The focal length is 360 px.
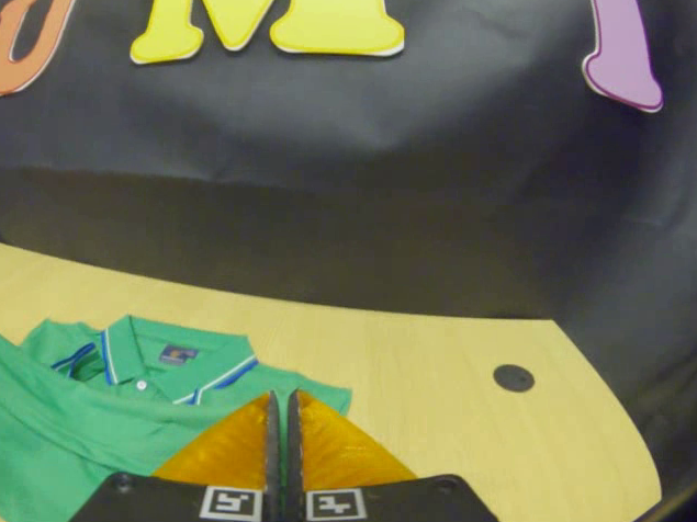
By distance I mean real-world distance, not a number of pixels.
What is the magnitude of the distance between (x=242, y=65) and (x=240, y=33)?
0.049 metres

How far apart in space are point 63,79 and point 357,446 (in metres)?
0.610

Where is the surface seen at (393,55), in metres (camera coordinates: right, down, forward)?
(0.059, -0.247, 0.317)

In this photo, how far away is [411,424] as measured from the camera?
295mm

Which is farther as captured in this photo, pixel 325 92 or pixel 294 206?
pixel 294 206

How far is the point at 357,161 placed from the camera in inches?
14.60

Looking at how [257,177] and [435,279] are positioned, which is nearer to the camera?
[257,177]

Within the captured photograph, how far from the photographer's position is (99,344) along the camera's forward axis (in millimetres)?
299

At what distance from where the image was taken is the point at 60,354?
264 millimetres

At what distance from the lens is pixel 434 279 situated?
18.17 inches

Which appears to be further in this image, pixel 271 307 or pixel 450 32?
pixel 271 307

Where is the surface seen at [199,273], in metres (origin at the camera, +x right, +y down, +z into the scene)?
(-0.210, 0.022, 0.469)

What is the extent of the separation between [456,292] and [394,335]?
11.1 centimetres

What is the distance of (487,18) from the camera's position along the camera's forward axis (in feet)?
0.930

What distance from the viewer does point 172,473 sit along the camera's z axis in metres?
0.072

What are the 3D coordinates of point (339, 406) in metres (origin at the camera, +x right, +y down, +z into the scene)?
(-0.003, 0.153, 0.302)

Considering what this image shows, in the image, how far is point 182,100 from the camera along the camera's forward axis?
348 mm

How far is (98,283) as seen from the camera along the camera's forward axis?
43.1 cm

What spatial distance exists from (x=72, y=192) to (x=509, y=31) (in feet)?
2.104

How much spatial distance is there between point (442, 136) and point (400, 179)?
73 millimetres

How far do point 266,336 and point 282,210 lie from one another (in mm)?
172
